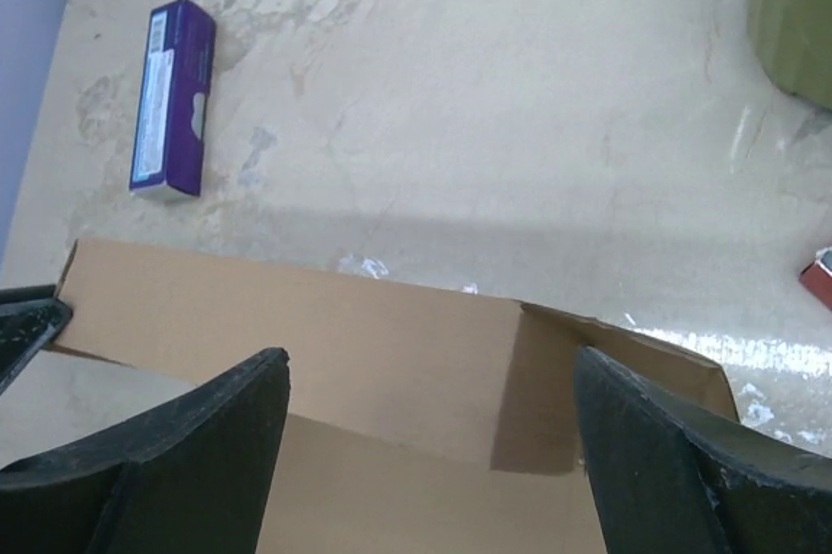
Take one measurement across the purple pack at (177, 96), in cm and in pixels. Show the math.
Physical size ~ 5.8 cm
Edges: (141, 93), (206, 100)
Apparent size = sqrt((206 - 141)**2 + (100 - 93)**2) = 65 px
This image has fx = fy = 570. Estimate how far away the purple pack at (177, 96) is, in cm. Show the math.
Distance = focal length * physical size / apparent size = 570 * 5.8 / 65 = 50.9 cm
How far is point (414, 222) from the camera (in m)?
0.43
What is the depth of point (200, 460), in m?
0.09
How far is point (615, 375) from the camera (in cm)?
11.8
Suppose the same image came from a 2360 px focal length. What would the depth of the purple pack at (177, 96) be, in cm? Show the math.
Distance = focal length * physical size / apparent size = 2360 * 5.8 / 65 = 210.6 cm
